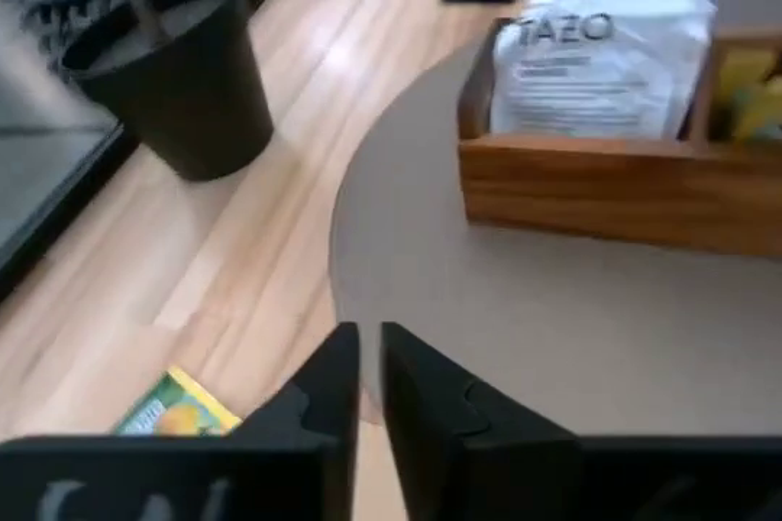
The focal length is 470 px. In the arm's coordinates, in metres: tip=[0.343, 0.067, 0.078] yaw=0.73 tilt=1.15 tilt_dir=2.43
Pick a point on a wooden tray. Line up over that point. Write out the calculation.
Wooden tray: pixel (690, 193)
Spot straight below the gripper: (424, 474)
Gap right in the image ≈ 0.112 m
Gap up in the image ≈ 0.073 m
Image right, in the arm's axes = (cos(yaw), sin(yaw)) = (cos(0.73), sin(0.73)) = (0.745, 0.667)
Image up, in the arm's axes = (-sin(yaw), cos(yaw)) = (-0.667, 0.745)
Move = gap right × image right + gap up × image up = 0.112 × (0.745, 0.667) + 0.073 × (-0.667, 0.745) = (0.035, 0.129) m
New position = tip + move = (0.343, 0.067) + (0.035, 0.129) = (0.378, 0.196) m
Length of the move = √(0.035² + 0.129²) = 0.134 m
Lined up before the move (within 0.02 m)? 0.134 ≥ 0.02, so no
